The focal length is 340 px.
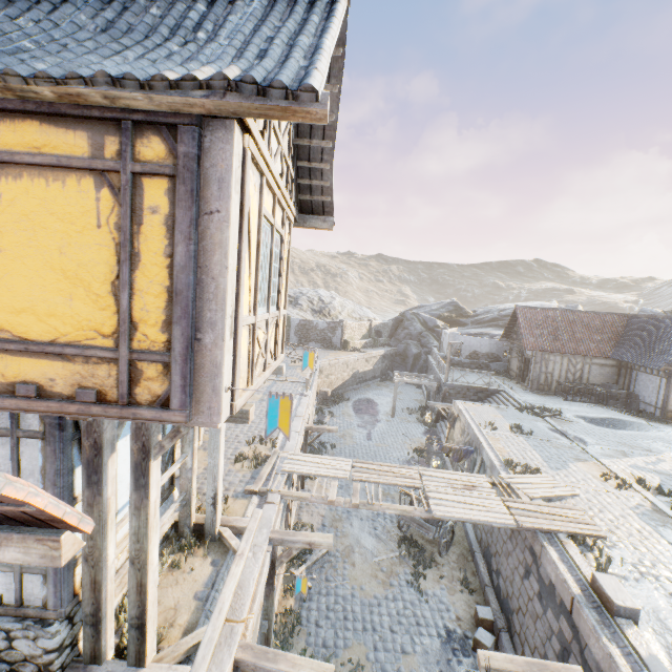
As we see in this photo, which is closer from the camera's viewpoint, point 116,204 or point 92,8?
point 116,204

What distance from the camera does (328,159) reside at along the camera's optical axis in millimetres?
6570

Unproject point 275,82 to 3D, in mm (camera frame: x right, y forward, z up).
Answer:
(-483, 2688, 2028)

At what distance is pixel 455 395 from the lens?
24.5 metres

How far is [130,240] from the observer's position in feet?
10.7

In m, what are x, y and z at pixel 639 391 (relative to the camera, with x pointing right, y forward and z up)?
(18.94, 20.94, -3.44)

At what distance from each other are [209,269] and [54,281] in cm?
154

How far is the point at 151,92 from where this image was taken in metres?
2.78

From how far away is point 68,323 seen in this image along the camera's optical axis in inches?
133

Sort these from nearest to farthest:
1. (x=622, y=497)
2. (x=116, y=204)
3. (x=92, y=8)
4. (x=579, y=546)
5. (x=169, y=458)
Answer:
1. (x=116, y=204)
2. (x=92, y=8)
3. (x=169, y=458)
4. (x=579, y=546)
5. (x=622, y=497)

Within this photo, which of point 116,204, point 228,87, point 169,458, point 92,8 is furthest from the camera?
point 169,458

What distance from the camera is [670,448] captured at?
14.9 meters

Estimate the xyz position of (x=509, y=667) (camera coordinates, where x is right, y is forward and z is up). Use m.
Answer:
(2.67, 5.16, -5.09)

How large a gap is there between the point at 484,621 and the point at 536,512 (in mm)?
3347

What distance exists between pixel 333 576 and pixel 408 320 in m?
34.1

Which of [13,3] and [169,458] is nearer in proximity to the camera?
[13,3]

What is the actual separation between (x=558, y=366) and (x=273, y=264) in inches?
970

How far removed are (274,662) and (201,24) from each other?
27.6 feet

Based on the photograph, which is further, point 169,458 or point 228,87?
point 169,458

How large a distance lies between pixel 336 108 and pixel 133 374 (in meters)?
5.51

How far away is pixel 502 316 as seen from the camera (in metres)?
42.6

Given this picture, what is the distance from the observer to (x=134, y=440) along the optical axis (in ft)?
13.7

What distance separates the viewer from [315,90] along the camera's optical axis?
2.70 metres
